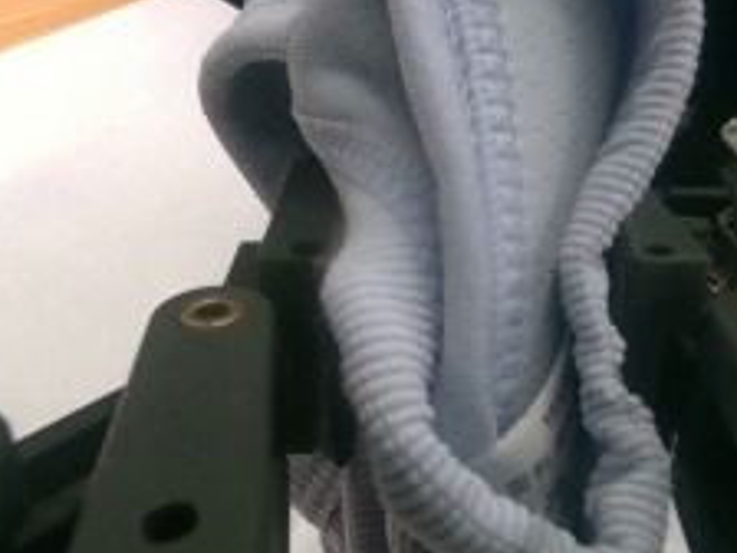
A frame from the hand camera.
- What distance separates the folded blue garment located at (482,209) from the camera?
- 86 millimetres.
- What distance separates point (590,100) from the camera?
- 94 millimetres.
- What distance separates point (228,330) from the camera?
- 77 millimetres.
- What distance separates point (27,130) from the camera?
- 405 millimetres.
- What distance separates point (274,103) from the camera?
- 118 millimetres.
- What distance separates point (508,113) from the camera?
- 89 millimetres.
